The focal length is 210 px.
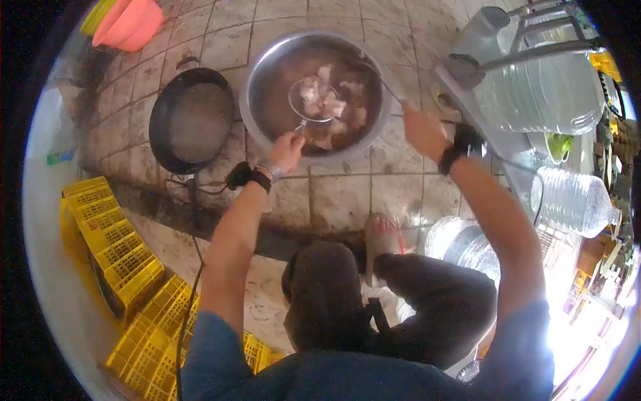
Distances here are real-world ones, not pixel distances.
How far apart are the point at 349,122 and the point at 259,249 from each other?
1.673 feet

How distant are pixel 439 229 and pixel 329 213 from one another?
44.8 centimetres

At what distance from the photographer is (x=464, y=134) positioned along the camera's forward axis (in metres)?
0.30

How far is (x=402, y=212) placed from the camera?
0.72 meters

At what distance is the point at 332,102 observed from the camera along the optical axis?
0.50m

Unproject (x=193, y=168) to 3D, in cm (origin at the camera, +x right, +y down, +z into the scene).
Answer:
(-48.0, -11.1, 56.3)

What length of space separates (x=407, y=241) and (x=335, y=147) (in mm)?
451

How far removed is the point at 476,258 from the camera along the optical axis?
19.55 inches

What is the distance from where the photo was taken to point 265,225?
2.163ft

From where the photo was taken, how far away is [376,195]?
689mm

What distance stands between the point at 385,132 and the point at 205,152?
0.61m

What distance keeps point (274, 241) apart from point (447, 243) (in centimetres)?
65.5

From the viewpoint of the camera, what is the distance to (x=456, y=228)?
739mm

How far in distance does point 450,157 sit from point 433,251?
1.716ft

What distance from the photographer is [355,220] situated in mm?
701

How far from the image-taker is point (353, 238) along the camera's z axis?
717 millimetres

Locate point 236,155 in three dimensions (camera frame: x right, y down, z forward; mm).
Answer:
(-316, -146, 584)

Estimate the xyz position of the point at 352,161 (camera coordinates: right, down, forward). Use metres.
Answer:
(0.055, -0.128, 0.646)
